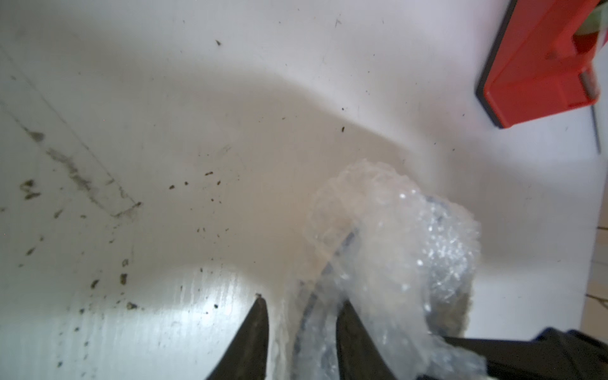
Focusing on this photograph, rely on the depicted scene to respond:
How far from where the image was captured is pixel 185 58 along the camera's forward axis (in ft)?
0.338

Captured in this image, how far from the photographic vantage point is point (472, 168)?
0.709ft

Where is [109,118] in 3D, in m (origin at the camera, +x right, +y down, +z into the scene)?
(-0.085, -0.029, 0.093)

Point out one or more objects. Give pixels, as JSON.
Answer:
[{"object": "wrapped bowl", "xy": [348, 238]}]

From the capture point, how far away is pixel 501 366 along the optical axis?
100 mm

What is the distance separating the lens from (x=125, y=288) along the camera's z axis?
0.330ft

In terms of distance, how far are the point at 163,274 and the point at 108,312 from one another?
0.026 metres

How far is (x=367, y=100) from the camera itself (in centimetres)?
15.1

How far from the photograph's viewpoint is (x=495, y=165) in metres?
0.235

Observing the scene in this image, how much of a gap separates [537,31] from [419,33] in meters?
0.113

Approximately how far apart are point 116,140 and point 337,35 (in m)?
0.135

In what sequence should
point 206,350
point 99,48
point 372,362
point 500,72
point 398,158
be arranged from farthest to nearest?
point 500,72
point 398,158
point 206,350
point 99,48
point 372,362

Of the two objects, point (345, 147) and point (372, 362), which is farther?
point (345, 147)

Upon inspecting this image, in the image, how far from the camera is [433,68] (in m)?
0.179

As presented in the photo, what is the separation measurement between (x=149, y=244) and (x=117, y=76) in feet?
0.238

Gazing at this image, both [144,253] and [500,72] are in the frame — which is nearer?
[144,253]

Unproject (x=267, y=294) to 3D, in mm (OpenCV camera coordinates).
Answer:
(-22, 62, 132)

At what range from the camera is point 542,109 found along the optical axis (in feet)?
0.627
